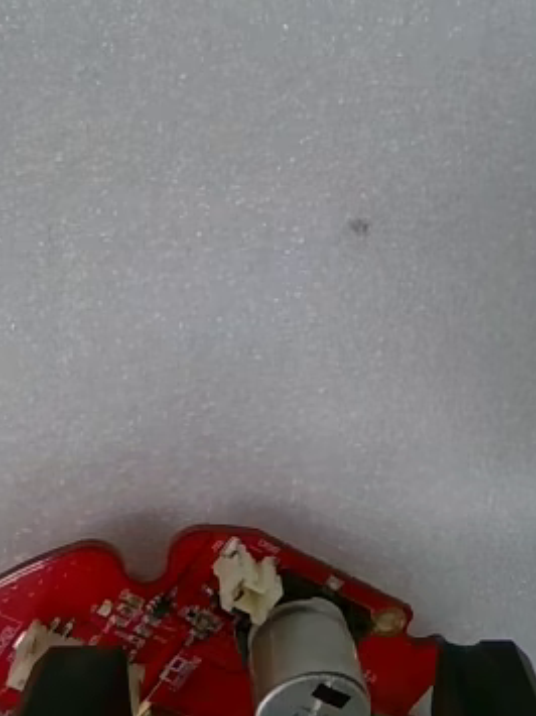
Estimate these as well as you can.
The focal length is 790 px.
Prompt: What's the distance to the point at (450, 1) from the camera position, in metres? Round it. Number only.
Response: 0.10

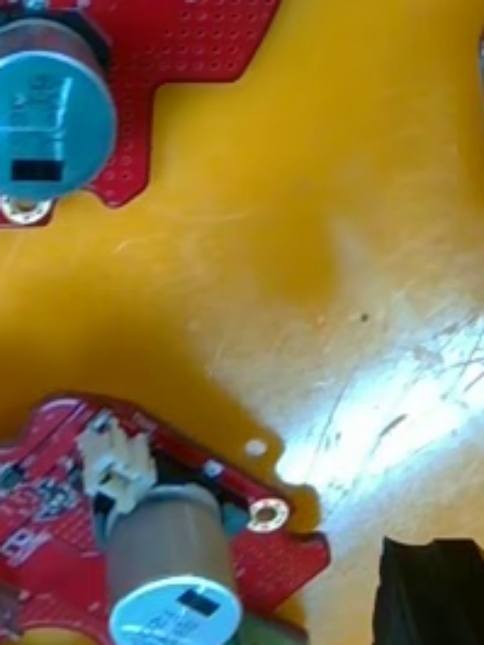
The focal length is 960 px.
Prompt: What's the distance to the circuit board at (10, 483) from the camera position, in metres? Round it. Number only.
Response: 0.13

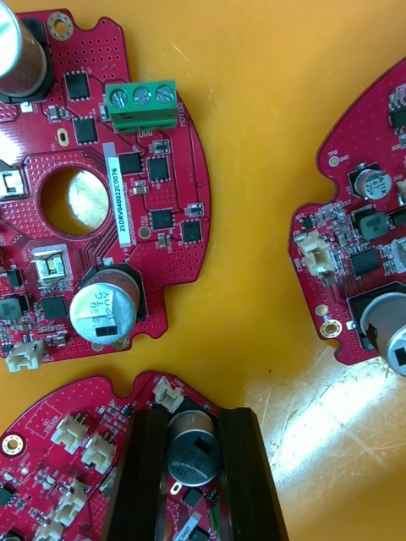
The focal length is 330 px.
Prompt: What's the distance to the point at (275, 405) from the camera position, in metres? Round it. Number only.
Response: 0.11

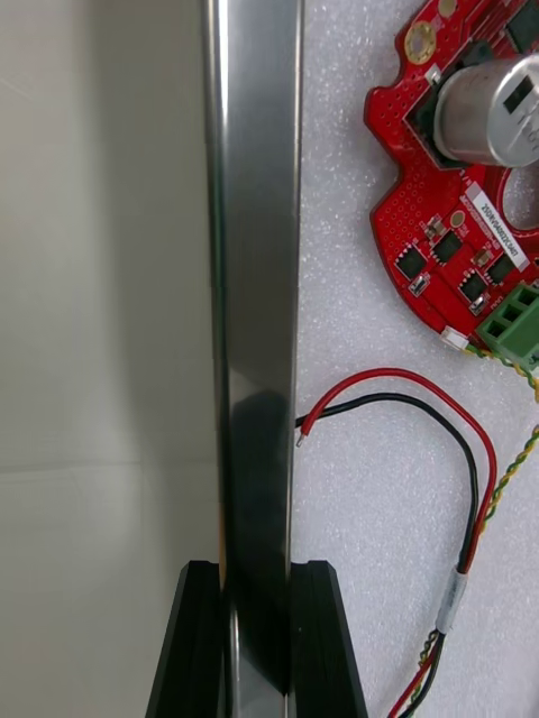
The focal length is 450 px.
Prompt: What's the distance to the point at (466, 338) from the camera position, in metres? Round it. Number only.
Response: 0.14

